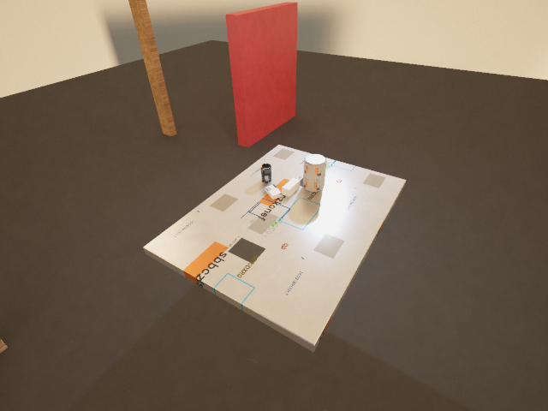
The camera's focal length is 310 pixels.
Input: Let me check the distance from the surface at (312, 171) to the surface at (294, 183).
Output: 8 cm
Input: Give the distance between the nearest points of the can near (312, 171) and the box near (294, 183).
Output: 1 cm
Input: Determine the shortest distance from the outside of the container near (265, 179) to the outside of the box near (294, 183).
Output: 8 cm
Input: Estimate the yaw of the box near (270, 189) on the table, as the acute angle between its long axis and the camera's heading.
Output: 25°
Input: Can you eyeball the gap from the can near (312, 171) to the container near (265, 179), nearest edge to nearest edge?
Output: 12 cm
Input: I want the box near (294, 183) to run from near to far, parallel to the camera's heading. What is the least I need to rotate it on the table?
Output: 36°
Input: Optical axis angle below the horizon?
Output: 38°
